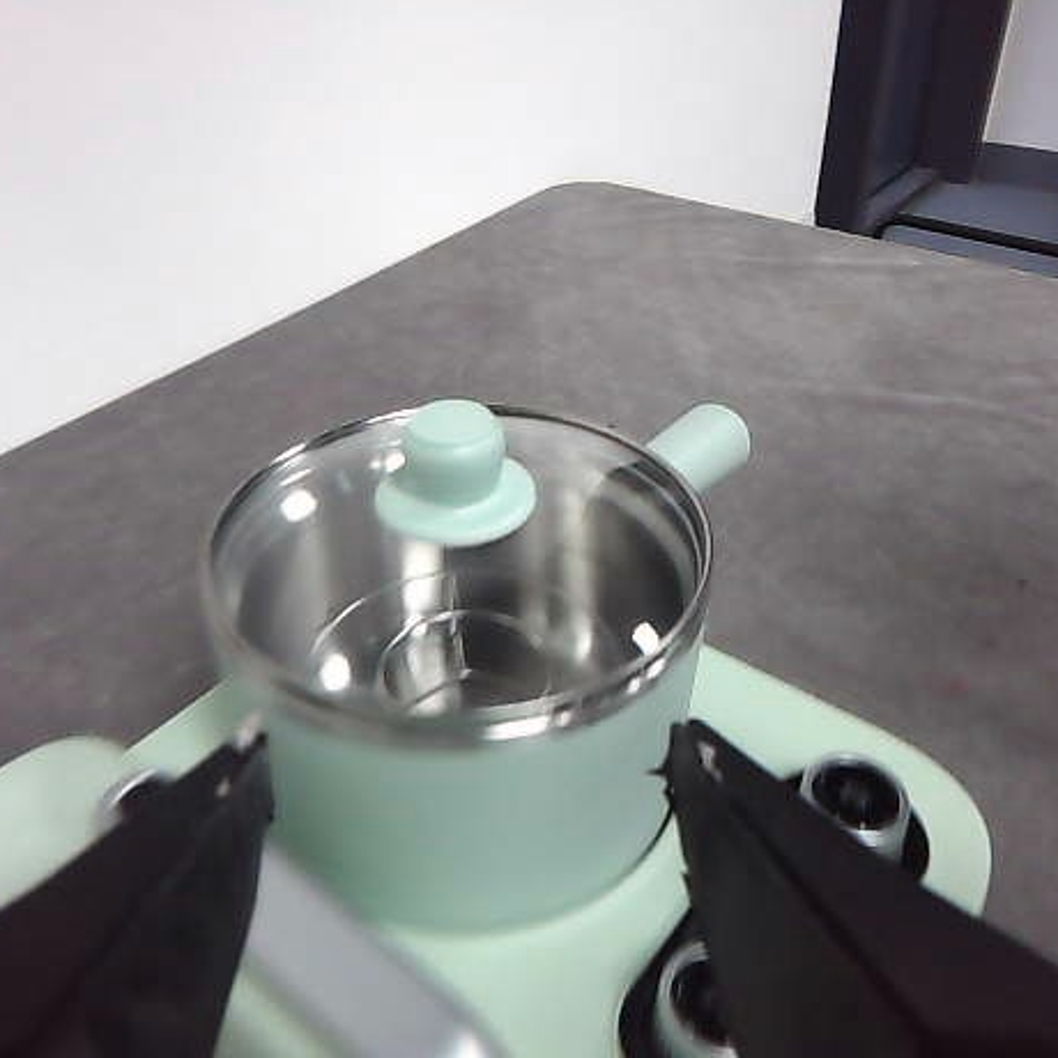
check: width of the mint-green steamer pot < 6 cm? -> no
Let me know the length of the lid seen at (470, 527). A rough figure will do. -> 15 cm
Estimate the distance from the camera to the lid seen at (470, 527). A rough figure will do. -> 30 cm
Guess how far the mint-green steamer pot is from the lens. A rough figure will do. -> 27 cm
